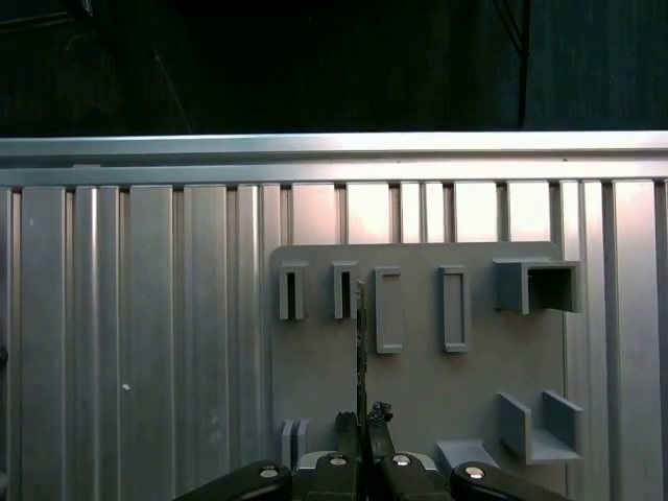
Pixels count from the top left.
Q1. Camera distance of the surface at 423,300?
[a] 294 mm
[b] 178 mm
A1. a

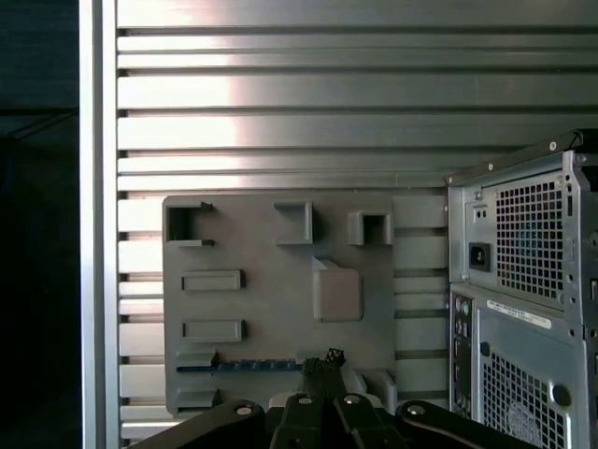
Q2. Camera distance of the grey fixture plate at 272,310?
[a] 79 mm
[b] 350 mm
[c] 167 mm
A2. b

